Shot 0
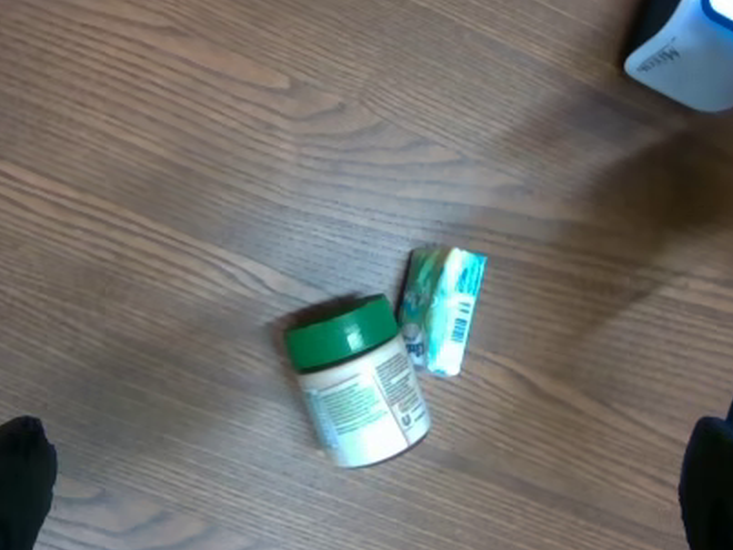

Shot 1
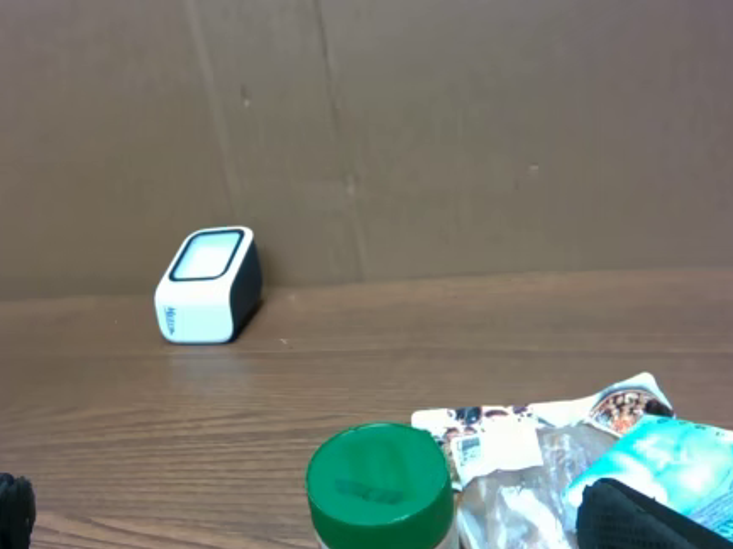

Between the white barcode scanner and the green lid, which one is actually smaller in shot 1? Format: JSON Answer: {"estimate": "green lid"}
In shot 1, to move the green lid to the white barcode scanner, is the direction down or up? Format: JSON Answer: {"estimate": "up"}
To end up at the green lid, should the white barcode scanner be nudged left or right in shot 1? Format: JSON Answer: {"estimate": "right"}
